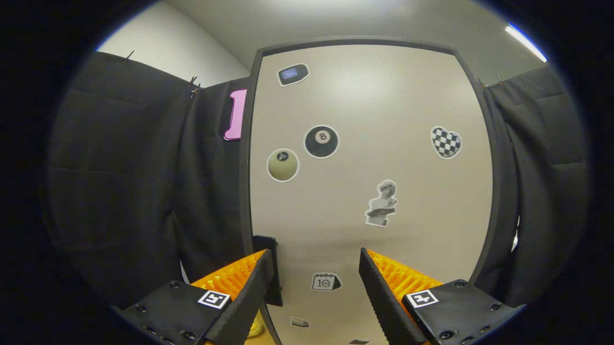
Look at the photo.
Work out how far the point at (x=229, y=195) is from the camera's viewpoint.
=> 80.5 centimetres.
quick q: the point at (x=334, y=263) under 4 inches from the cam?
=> No.
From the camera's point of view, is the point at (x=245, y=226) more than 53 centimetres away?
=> No.
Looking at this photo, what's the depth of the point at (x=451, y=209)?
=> 18.0 centimetres.
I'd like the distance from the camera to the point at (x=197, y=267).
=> 72.0 centimetres.
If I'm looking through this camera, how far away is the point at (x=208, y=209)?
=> 77.4 centimetres.
